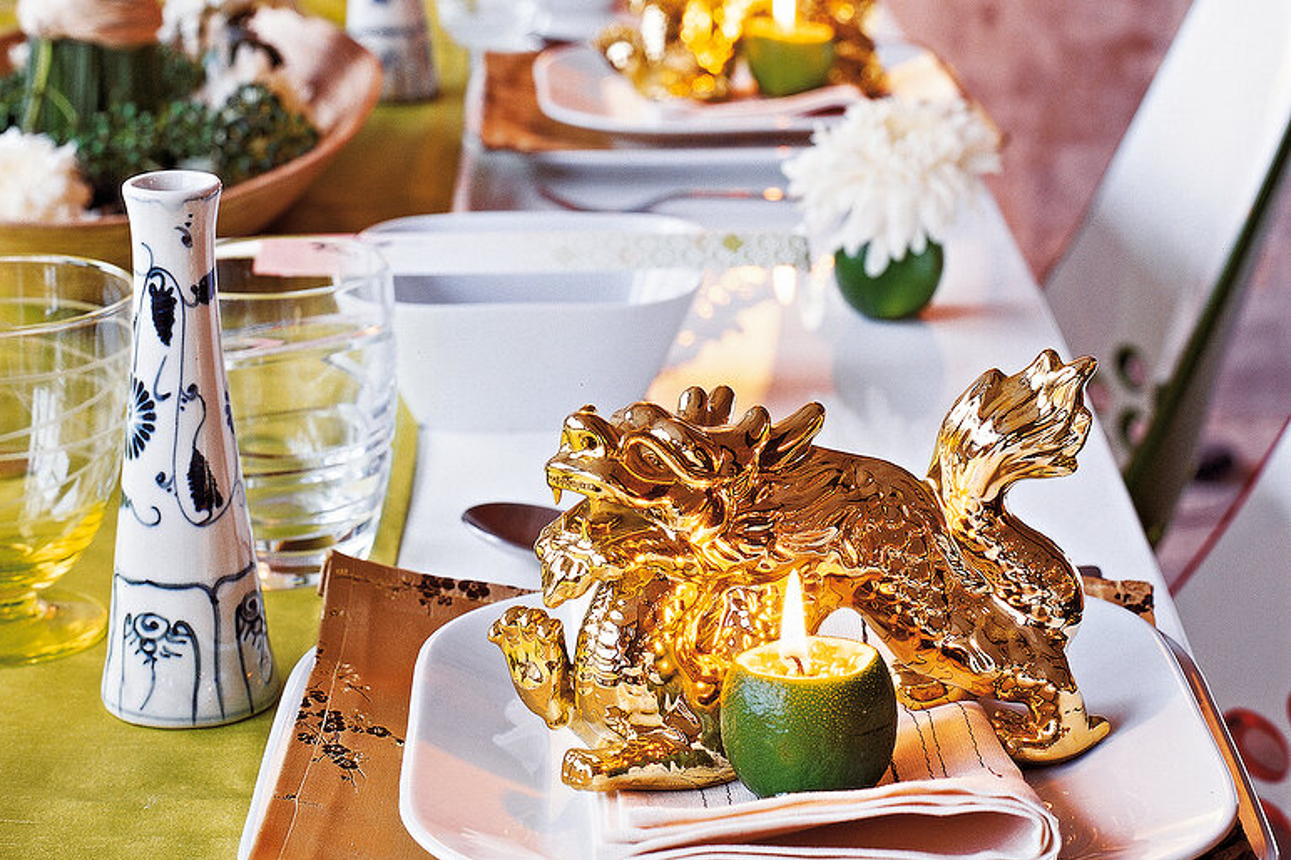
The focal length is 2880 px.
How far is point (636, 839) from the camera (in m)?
0.834
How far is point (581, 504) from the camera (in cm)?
89.7
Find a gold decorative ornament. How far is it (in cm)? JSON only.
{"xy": [843, 537], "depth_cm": 89.6}
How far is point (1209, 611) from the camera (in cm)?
132.1
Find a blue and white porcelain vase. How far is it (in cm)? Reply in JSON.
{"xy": [181, 486], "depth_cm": 96.6}
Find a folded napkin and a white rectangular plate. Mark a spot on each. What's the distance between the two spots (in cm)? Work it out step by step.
Folded napkin: at (852, 830), depth ≈ 84.8 cm
White rectangular plate: at (561, 850), depth ≈ 85.7 cm
Difference across the image ≈ 8.6 cm
Depth difference = 85.7 - 84.8 = 0.9 cm
Total distance = √(difference across the image² + depth difference²) = √(8.6² + 0.9²) = 8.6 cm
